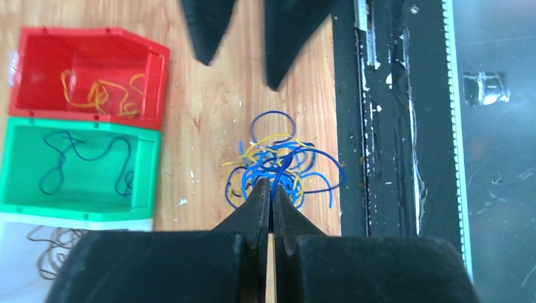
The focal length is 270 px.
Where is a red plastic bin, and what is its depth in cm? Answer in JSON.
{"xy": [90, 77], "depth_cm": 42.1}
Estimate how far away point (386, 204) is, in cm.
37.4
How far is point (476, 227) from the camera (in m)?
0.357
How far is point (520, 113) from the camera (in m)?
0.362
